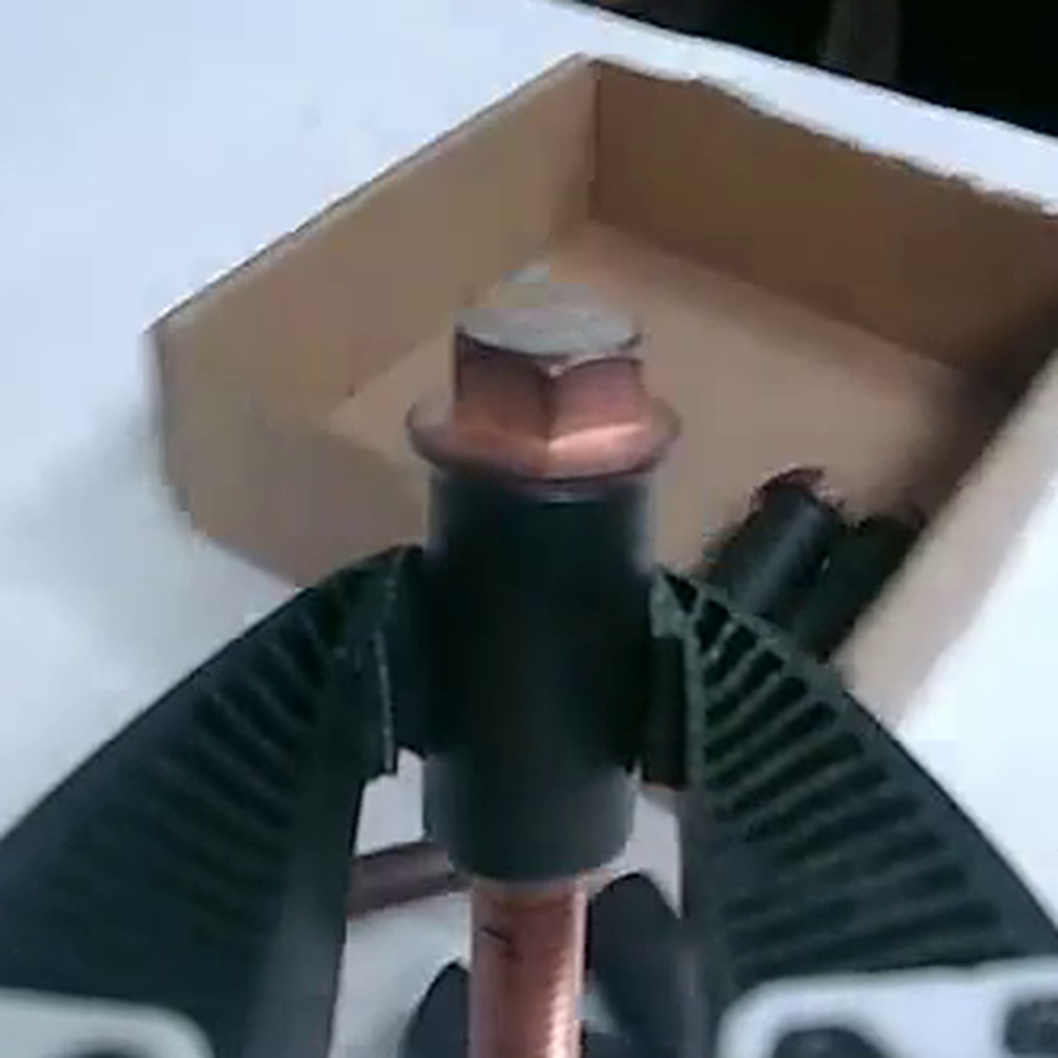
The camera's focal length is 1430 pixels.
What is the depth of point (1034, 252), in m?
0.33
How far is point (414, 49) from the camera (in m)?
0.51
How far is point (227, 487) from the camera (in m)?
0.30
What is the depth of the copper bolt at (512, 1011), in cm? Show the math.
Real size: about 1.1 cm
Edge pixels: (472, 1011), (580, 1013)
Apparent size = sqrt((580 - 472)^2 + (1013 - 1011)^2) = 108 px
Depth = focal length * real size / apparent size = 1430 * 1.1 / 108 = 14.6 cm
